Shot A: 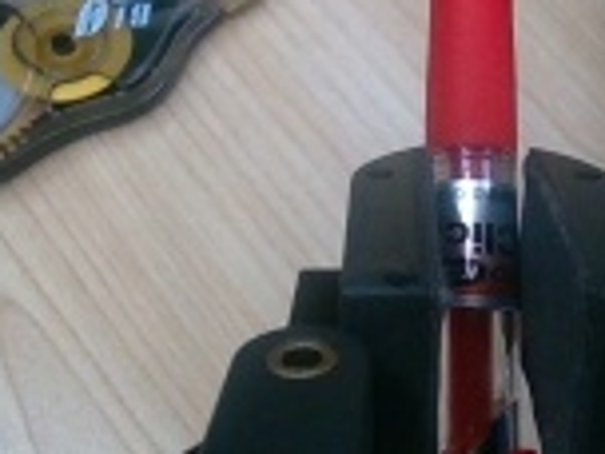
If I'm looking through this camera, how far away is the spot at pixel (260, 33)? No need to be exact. approx. 220 mm
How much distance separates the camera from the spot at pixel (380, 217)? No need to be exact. approx. 92 mm
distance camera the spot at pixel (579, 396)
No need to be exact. approx. 78 mm
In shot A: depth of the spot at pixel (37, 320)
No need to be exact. approx. 186 mm
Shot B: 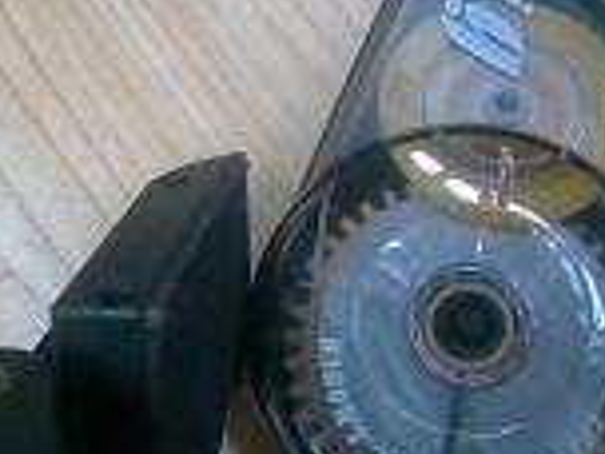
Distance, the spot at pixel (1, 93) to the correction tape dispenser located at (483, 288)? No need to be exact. approx. 76 mm
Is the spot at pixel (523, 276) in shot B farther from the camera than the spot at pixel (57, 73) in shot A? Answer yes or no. no
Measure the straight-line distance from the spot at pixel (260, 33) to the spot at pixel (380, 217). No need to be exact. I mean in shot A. approx. 138 mm
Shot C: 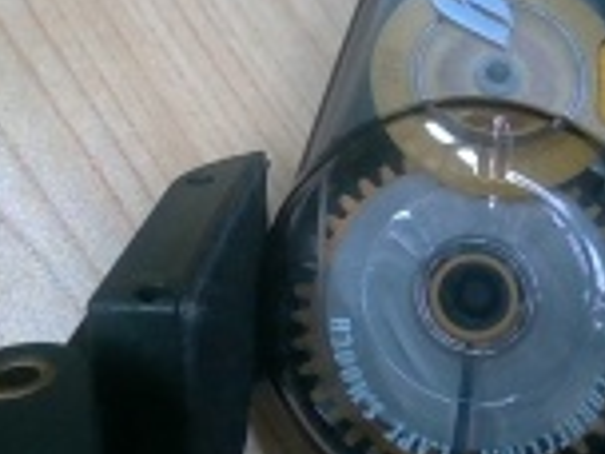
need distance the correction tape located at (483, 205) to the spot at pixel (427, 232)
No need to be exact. approx. 6 mm
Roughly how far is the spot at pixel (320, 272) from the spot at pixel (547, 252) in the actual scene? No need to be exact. approx. 22 mm
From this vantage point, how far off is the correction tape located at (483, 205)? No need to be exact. approx. 81 mm
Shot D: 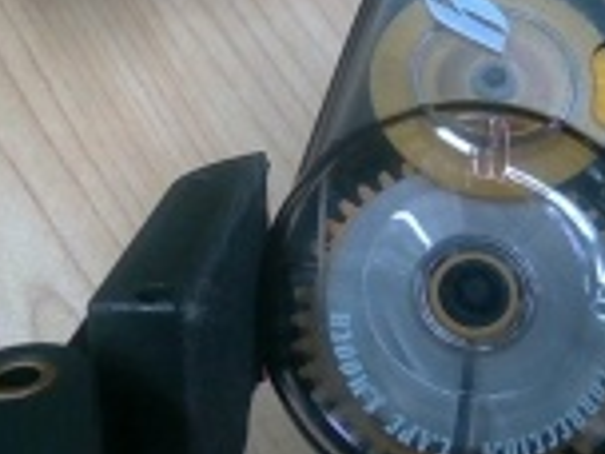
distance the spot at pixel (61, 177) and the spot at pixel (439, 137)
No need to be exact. approx. 98 mm
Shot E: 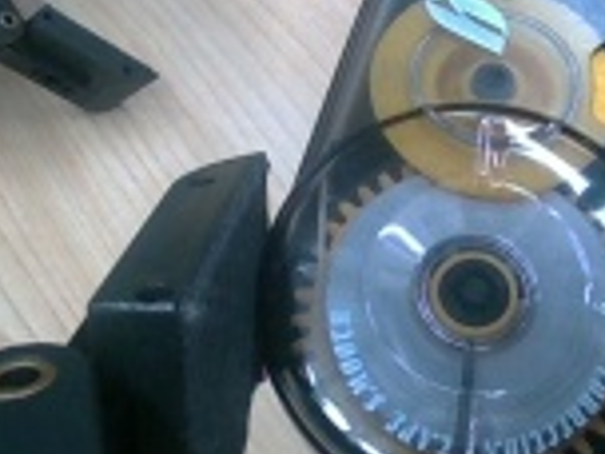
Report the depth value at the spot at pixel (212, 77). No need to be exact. approx. 283 mm
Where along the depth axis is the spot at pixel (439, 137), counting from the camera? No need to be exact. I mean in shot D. approx. 84 mm
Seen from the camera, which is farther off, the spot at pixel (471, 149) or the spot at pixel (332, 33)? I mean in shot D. the spot at pixel (332, 33)
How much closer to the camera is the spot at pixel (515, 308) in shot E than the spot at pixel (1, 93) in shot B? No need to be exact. 42 mm
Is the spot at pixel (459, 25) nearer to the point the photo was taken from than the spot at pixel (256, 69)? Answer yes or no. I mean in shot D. yes
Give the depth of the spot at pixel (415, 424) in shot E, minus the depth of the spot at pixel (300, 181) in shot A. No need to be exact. -119 mm
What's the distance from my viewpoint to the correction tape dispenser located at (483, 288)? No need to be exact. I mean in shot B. approx. 81 mm
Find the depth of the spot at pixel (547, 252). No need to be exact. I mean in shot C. approx. 80 mm
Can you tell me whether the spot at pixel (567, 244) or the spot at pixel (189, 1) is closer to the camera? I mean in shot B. the spot at pixel (567, 244)
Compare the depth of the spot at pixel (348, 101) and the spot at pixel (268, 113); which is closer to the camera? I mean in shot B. the spot at pixel (348, 101)
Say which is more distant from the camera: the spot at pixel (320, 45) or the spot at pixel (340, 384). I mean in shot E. the spot at pixel (320, 45)
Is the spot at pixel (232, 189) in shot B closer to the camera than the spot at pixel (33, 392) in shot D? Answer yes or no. no
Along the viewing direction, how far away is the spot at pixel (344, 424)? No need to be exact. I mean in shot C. approx. 82 mm
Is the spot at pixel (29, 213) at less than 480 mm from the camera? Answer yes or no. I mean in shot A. yes
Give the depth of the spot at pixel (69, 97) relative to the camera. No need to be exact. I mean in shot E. approx. 259 mm
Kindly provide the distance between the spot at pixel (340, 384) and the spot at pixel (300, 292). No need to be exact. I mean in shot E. approx. 10 mm
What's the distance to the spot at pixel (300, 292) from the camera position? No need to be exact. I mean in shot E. approx. 85 mm
